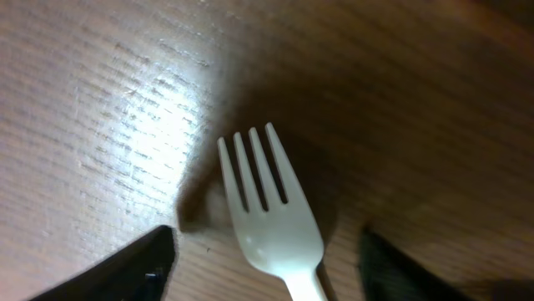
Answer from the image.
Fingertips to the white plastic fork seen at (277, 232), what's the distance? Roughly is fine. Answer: Distance from the fingertips to the white plastic fork seen at (277, 232): 11 mm.
